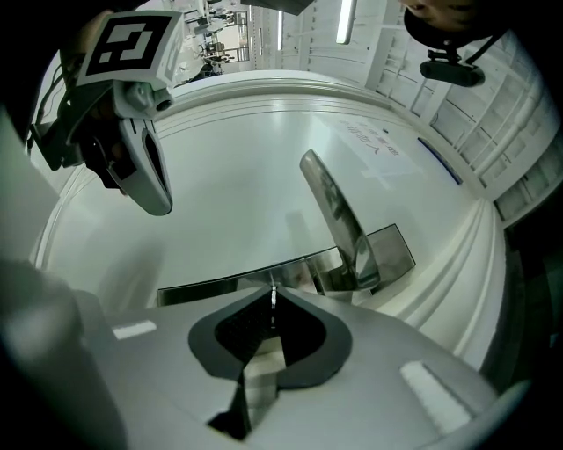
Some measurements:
When you look at this photo, can you tell me which of the two, the handle seen at (x=333, y=212) or the shiny lock plate seen at (x=219, y=282), is positioned farther away from the camera that took it?

the shiny lock plate

Tell me the distance from the viewpoint to the point at (x=326, y=140). Give it in mm.

266 millimetres

How far does the point at (x=297, y=261) lie from the point of view of this shot in mm?

143 millimetres

Say the depth of the point at (x=350, y=294). Give it in mm.

115 millimetres

